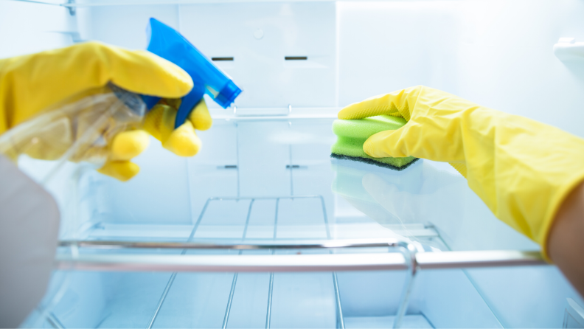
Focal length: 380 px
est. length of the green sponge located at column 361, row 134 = 89 millimetres
